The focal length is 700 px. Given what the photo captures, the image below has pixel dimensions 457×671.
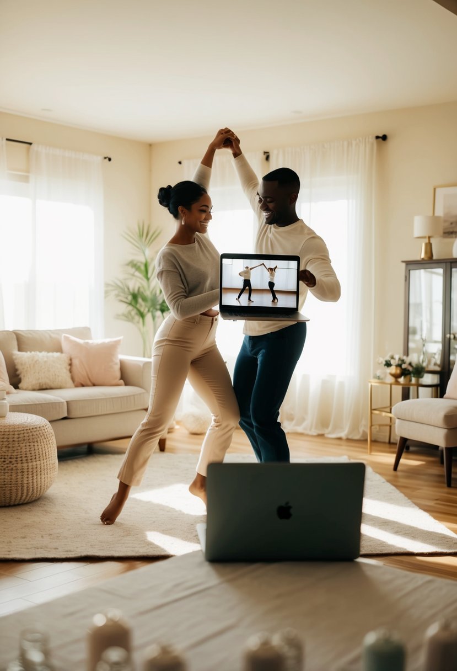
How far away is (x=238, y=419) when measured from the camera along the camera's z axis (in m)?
3.04

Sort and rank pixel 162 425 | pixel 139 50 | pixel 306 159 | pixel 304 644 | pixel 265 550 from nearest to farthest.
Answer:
pixel 304 644 → pixel 265 550 → pixel 162 425 → pixel 139 50 → pixel 306 159

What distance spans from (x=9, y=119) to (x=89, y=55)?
1.75 meters

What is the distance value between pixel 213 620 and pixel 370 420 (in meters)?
4.35

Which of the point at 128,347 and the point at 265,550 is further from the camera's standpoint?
the point at 128,347

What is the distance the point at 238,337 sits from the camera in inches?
255

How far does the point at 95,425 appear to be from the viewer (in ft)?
16.1

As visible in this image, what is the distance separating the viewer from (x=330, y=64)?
4.50 metres

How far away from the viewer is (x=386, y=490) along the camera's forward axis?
4145 millimetres

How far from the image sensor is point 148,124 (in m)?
6.27

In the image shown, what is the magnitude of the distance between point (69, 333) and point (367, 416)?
100 inches

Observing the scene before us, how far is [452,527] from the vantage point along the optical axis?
137 inches

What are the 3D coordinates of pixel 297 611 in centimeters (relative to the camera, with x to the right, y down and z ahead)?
(12, 47, 120)

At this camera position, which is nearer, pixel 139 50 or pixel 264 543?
pixel 264 543

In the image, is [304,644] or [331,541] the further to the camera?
[331,541]

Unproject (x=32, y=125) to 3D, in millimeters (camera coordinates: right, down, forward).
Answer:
(-1698, -1815, 6043)

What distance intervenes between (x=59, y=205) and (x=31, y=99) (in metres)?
1.00

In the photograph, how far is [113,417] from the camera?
16.5 feet

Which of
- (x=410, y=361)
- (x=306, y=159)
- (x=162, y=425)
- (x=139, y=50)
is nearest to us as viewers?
(x=162, y=425)

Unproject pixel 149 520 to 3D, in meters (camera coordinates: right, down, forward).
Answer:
(-0.39, 0.92, 3.46)

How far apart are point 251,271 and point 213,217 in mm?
4384

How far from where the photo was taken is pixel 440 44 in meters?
4.10

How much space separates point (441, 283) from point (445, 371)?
64 centimetres
